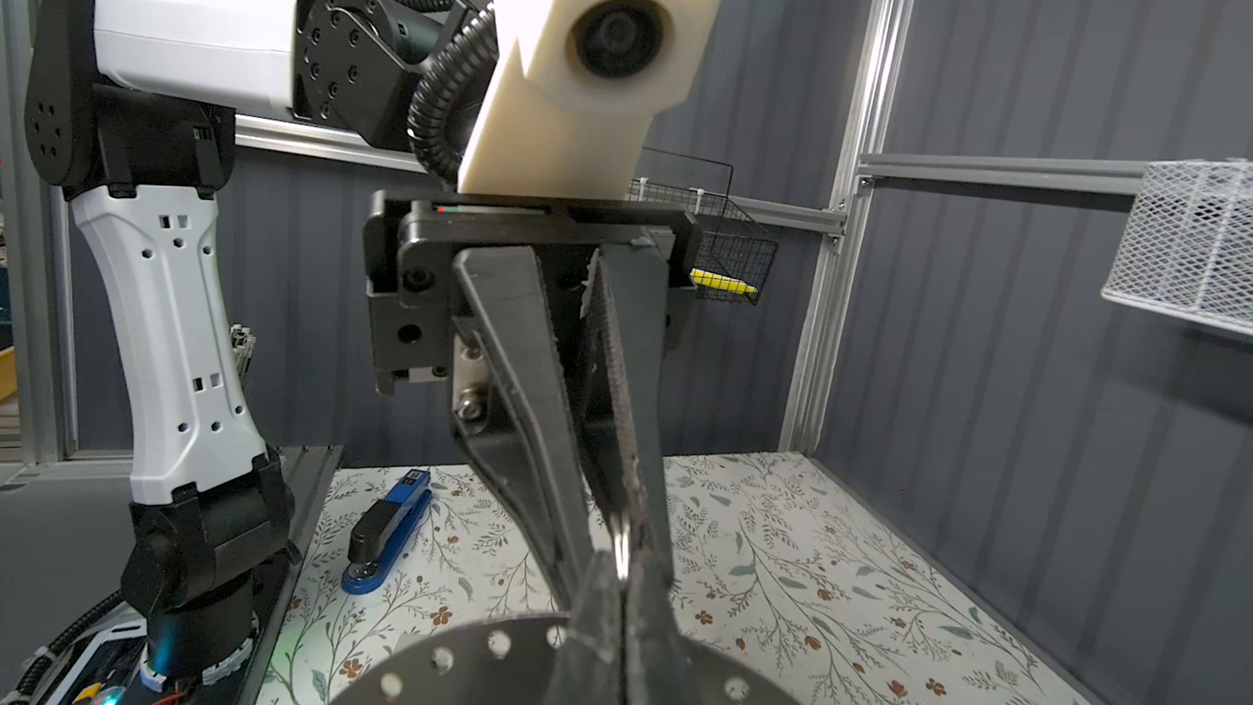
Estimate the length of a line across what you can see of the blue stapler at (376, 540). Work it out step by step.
True size ≈ 14.1 cm
Edge pixels: (345, 591), (421, 469)
Size in pixels = sqrt((421 - 345)^2 + (591 - 469)^2) = 144 px
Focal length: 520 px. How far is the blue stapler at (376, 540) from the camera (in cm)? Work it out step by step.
Distance = focal length * true size / size in pixels = 520 * 14.1 / 144 = 50.9 cm
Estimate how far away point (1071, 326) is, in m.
0.557
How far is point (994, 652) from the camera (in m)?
0.525
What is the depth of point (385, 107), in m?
0.225
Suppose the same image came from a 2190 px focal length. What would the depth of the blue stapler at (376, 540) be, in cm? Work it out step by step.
Distance = focal length * true size / size in pixels = 2190 * 14.1 / 144 = 214.4 cm
